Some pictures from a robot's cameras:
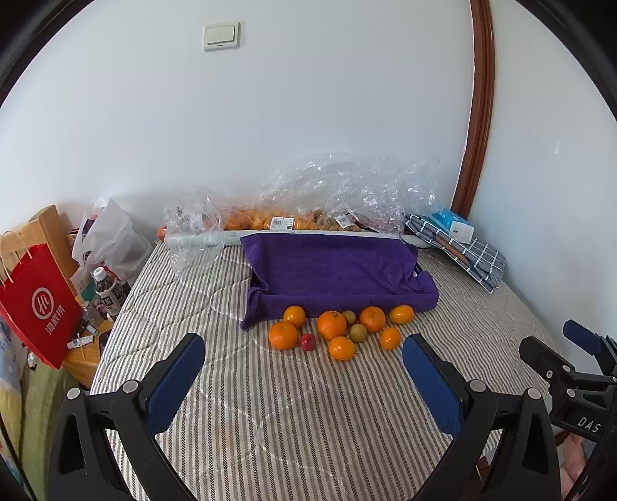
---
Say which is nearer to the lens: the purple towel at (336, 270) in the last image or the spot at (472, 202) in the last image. The purple towel at (336, 270) in the last image is closer to the camera.
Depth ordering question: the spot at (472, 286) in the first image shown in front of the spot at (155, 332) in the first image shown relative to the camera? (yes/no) No.
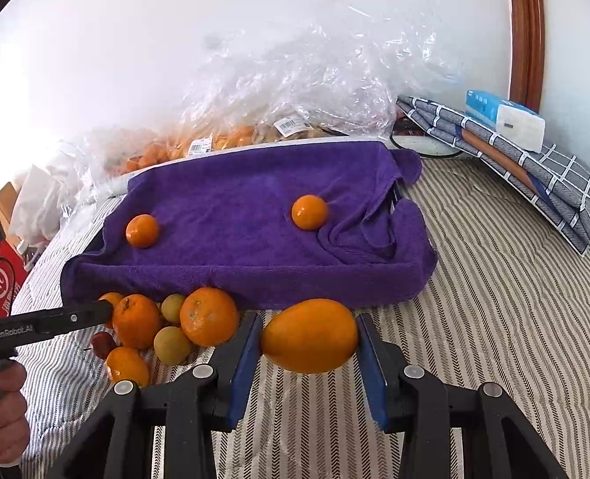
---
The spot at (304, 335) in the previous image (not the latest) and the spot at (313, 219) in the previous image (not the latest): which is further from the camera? The spot at (313, 219) in the previous image (not the latest) is the more distant one.
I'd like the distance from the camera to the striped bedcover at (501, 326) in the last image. Approximately 142 mm.
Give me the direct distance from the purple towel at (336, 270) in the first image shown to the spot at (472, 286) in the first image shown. About 337 mm apart.
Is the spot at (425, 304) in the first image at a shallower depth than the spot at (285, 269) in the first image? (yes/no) Yes.
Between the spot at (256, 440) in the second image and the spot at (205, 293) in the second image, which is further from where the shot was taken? The spot at (205, 293) in the second image, by depth.
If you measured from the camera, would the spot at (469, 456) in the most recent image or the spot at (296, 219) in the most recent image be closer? Should be the spot at (469, 456) in the most recent image.
